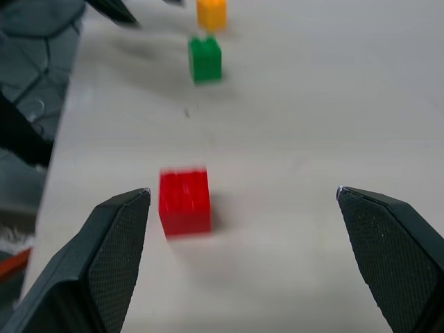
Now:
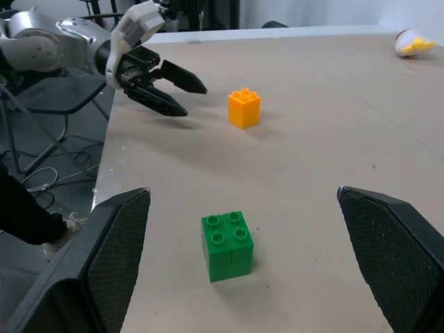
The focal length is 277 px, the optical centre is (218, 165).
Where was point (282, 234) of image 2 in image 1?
[228, 110]
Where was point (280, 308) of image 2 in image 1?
[217, 155]
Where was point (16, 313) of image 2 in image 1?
on the gripper
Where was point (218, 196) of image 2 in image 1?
[179, 83]
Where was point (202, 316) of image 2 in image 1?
[156, 158]
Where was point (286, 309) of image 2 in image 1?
[222, 155]
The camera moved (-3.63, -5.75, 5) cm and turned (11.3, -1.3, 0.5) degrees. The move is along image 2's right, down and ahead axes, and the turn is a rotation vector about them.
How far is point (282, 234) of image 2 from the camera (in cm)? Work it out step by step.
Match in image 1: (228, 110)
Lens distortion: small
Without the rotation = (228, 110) rotated by (-11.3, 1.3, -0.5) degrees = (234, 165)
Shift in y = 165 - 234 = -69 px
Pixels from centre = 165 - 165 = 0 px
Depth = (focal length * move down - pixels from centre * move ahead) / shift = (277 * (-5.75) - 0 * 5) / (-69) = (-1592.75 - 0) / (-69) = -1592.75 / (-69) = 23.1 cm
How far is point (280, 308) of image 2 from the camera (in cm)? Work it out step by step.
Match in image 1: (217, 155)
Lens distortion: small
Without the rotation = (217, 155) rotated by (-11.3, 1.3, -0.5) degrees = (223, 210)
Shift in y = 210 - 308 = -98 px
Pixels from centre = 210 - 165 = 45 px
Depth = (focal length * move down - pixels from centre * move ahead) / shift = (277 * (-5.75) - 45 * 5) / (-98) = (-1592.75 - 225) / (-98) = -1817.75 / (-98) = 18.5 cm
